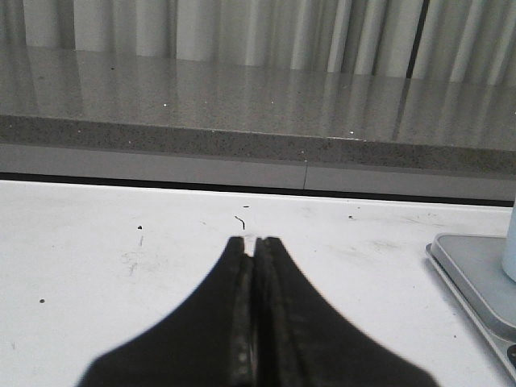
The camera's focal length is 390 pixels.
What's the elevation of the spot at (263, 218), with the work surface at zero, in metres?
About 0.000 m.
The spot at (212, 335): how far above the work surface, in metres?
About 0.210 m.
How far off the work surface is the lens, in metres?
About 0.261 m.
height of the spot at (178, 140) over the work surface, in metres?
About 0.076 m.
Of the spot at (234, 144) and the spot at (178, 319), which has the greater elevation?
The spot at (178, 319).
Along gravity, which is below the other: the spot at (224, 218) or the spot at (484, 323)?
The spot at (224, 218).
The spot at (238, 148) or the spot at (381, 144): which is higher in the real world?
The spot at (381, 144).
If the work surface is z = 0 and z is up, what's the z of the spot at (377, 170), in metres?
About 0.047 m.
